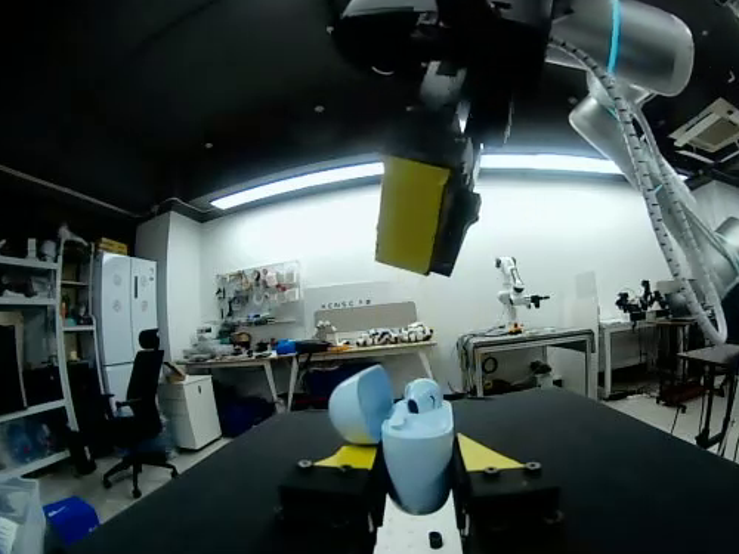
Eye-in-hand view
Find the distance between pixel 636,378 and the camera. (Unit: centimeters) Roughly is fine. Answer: Around 238 cm.
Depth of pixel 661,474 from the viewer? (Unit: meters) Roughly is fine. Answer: I'd say 0.16 m.
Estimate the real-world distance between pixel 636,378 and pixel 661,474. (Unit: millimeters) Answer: 3555 mm
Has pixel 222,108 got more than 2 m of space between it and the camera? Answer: Yep
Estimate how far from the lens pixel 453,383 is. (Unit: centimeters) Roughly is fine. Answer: Pixel 453,383 sits about 286 cm away.
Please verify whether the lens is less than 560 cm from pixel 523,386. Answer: Yep
